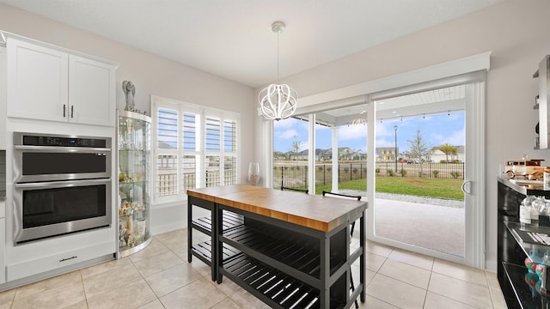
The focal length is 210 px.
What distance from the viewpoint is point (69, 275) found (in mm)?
2275

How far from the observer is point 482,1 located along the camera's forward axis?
7.41 feet

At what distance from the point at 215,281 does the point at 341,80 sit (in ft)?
10.8

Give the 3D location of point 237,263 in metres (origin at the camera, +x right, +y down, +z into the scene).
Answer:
(-0.38, 1.12, 2.18)

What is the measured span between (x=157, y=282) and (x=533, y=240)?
2.90m

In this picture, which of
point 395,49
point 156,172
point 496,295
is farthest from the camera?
point 156,172

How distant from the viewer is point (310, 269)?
1.60 meters

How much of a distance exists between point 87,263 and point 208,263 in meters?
1.48

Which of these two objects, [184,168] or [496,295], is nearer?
[496,295]

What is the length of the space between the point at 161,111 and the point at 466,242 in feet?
15.1

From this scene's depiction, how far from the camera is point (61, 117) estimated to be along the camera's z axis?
7.44 ft

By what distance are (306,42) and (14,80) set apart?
10.7ft

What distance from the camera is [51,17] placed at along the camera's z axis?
2.55 m

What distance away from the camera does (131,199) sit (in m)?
2.90

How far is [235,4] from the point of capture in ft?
7.58

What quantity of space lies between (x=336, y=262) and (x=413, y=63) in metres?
2.71

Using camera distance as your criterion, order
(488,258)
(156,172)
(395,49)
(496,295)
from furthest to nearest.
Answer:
(156,172), (395,49), (488,258), (496,295)

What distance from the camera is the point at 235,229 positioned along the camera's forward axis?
232cm

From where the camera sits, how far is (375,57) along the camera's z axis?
3.13 m

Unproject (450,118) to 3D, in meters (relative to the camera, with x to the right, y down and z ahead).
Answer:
(2.22, -0.45, 2.68)

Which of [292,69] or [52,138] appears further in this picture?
[292,69]

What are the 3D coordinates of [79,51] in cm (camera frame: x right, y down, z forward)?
(-255, -135, 277)

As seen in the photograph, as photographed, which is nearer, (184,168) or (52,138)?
(52,138)
